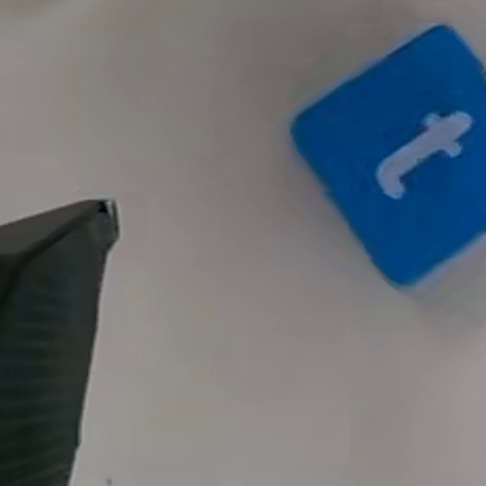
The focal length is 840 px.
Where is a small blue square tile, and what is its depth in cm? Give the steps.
Position in the image: (421, 152)
Endpoints: (366, 69), (480, 234)
Apparent span = √((480 - 366)² + (234 - 69)²) = 201 px
True span ≈ 3.6 cm
Depth = focal length × true span / apparent span = 840 × 3.6 / 201 = 15.0 cm
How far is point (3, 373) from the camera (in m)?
0.07
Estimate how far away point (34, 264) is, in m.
0.08
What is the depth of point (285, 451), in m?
0.15
